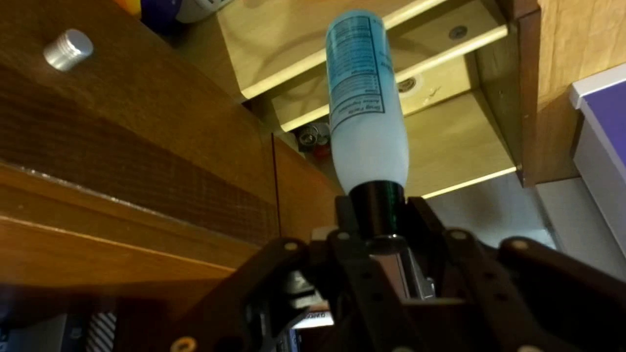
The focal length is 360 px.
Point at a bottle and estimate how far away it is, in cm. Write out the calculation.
Position in the image: (368, 130)
Edge pixels: (331, 127), (403, 119)
Size in the image = √((403 − 331)² + (127 − 119)²) = 72 px
True size ≈ 3.6 cm
Depth = focal length × true size / size in the image = 360 × 3.6 / 72 = 18.0 cm
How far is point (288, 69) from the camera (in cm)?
29.7
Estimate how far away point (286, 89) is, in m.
0.374
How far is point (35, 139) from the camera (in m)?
0.144
